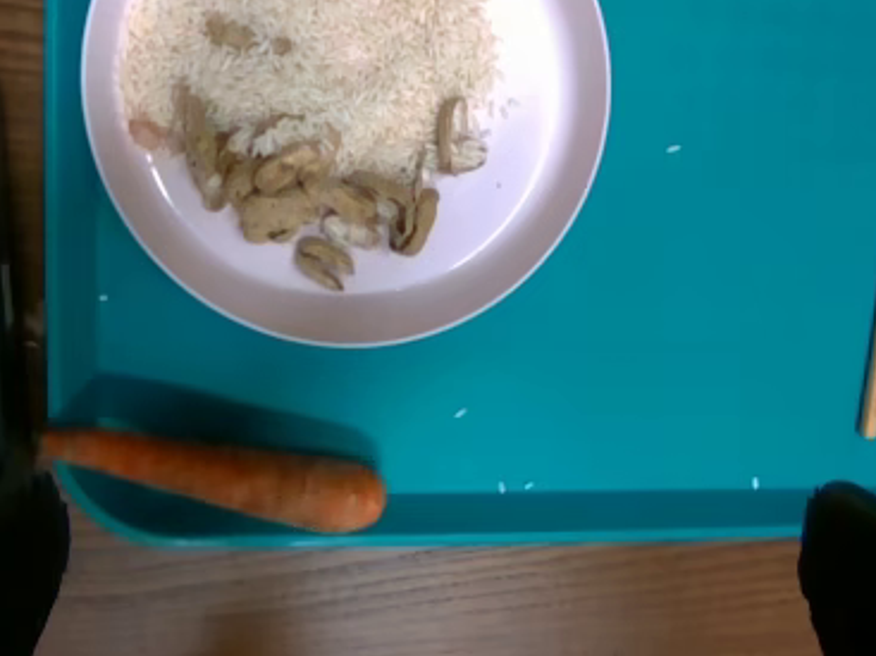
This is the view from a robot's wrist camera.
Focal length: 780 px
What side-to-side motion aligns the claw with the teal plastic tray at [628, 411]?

It comes to 8.2 centimetres right.

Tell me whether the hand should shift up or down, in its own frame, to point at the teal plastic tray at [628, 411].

Shift down.

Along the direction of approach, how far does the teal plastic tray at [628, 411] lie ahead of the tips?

19.4 centimetres forward.

